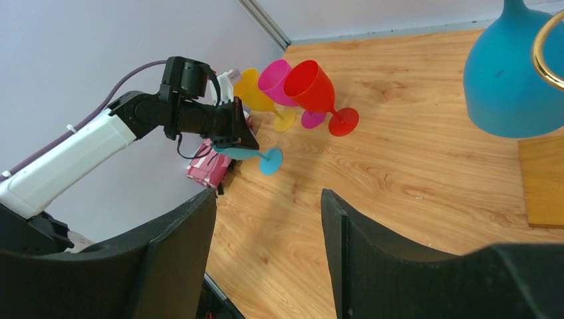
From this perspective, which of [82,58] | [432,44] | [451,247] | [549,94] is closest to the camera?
[549,94]

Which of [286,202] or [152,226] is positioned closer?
[152,226]

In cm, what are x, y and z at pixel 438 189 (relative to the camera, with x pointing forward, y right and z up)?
(45.4, 25.4, -5.1)

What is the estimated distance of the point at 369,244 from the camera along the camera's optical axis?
0.253ft

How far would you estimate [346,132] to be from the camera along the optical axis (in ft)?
2.044

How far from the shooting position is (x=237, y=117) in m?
0.565

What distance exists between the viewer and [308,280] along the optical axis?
0.524 metres

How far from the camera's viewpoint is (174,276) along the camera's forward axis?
9.0cm

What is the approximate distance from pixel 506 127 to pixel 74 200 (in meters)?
0.856

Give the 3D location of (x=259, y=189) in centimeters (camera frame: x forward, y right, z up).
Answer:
(72.0, -5.0, -7.8)

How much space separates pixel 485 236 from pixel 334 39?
63.1 cm

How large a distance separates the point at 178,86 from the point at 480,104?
0.414 meters

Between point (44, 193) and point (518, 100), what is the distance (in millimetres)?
546

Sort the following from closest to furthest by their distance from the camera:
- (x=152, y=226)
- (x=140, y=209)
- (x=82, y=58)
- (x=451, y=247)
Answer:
1. (x=152, y=226)
2. (x=451, y=247)
3. (x=82, y=58)
4. (x=140, y=209)

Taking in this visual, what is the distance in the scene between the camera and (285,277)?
1.826ft

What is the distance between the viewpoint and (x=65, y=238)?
0.424m

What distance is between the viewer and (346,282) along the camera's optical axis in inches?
3.64

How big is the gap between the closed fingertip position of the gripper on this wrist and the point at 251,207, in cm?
57.2

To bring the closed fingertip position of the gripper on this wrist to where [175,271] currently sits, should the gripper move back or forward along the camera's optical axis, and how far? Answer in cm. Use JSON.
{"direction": "back", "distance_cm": 5.9}

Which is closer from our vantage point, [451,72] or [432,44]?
[451,72]

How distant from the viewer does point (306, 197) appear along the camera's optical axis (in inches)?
24.19

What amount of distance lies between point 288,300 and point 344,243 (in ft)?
1.628

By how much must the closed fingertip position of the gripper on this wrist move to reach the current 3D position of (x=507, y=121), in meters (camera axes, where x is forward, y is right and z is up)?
(0.091, 0.200, 0.051)

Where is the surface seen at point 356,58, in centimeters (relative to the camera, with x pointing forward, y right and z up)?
(71.1, 19.1, 24.9)

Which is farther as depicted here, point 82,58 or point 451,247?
point 82,58

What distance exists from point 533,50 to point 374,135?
451 millimetres

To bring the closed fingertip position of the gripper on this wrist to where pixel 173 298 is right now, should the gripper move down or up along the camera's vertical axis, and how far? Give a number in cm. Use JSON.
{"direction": "down", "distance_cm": 2.5}
